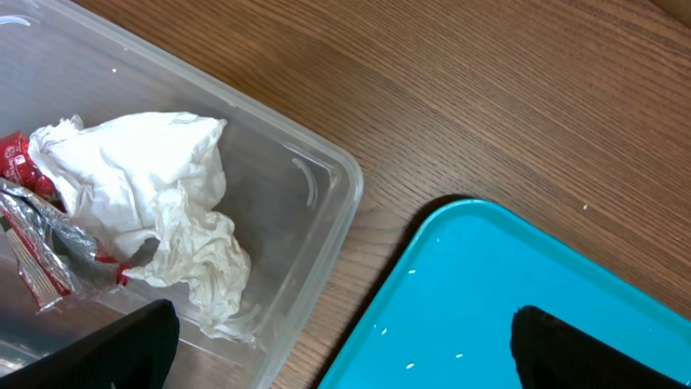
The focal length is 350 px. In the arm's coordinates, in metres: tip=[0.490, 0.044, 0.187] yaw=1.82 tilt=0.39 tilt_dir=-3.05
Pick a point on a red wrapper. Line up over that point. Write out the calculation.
Red wrapper: at (16, 162)
Going straight down, the gripper lands at: (333, 246)
Gap right in the image ≈ -0.209 m
Gap up in the image ≈ 0.044 m
Image right, in the arm's axes = (cos(yaw), sin(yaw)) = (cos(1.82), sin(1.82)) = (-0.247, 0.969)
Image up, in the arm's axes = (-sin(yaw), cos(yaw)) = (-0.969, -0.247)
Move = gap right * image right + gap up * image up = -0.209 * (-0.247, 0.969) + 0.044 * (-0.969, -0.247) = (0.009, -0.213) m
Target = tip + move = (0.490, 0.044) + (0.009, -0.213) = (0.499, -0.169) m
Length of the move = sqrt(0.009^2 + (-0.213)^2) = 0.213 m
Lined up before the move (within 0.02 m)? 0.213 >= 0.02, so no
